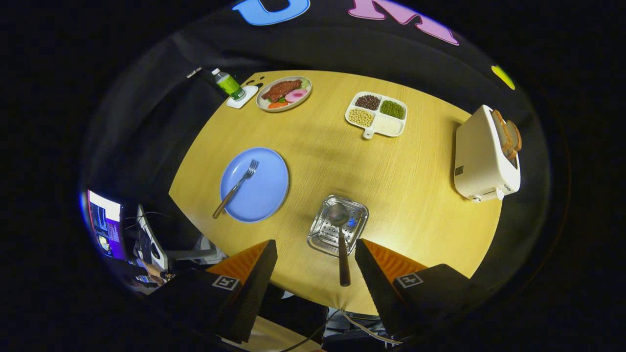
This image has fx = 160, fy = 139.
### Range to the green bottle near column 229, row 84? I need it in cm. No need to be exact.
41

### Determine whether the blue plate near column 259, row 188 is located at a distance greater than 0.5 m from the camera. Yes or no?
no

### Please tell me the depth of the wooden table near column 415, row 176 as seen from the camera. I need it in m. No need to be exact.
0.30

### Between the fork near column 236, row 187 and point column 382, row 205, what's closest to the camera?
point column 382, row 205

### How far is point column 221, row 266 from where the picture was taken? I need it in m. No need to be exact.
0.08

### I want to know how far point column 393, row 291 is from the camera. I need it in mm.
61

